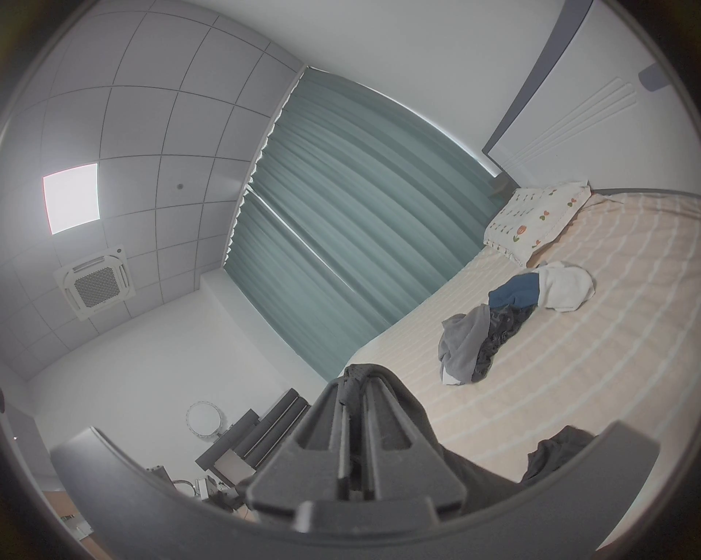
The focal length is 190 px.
The 3D distance between the point at (261, 295) and the point at (218, 416) comes to 1.89 m.
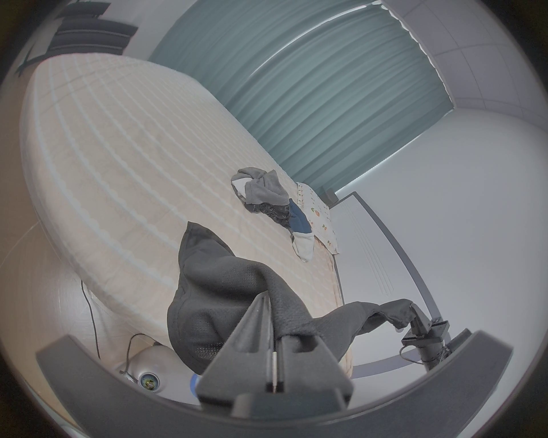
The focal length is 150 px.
The 3D distance between the point at (269, 89) and the point at (366, 271) comes to 1.89 m.
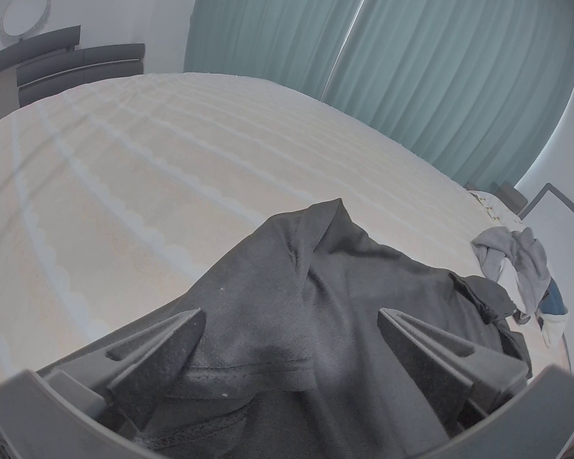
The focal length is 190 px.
The 3D distance between the point at (383, 128) and the point at (228, 162) comes to 1.40 m.
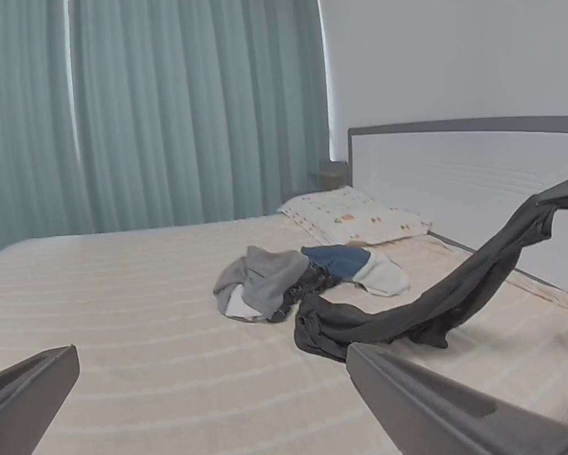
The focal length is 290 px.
The 3D distance between the point at (348, 294) and the point at (381, 185) comes to 0.80 m.
